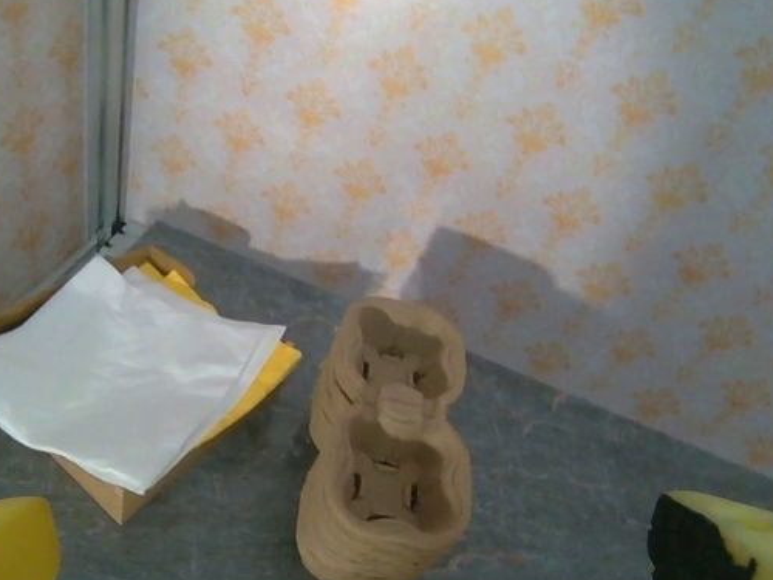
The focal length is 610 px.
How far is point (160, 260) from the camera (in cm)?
65.8
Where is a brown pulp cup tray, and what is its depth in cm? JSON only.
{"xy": [385, 508], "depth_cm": 45.1}
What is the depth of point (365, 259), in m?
0.72
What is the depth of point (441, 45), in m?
0.56
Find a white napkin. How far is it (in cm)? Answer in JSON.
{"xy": [118, 376], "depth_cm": 54.1}
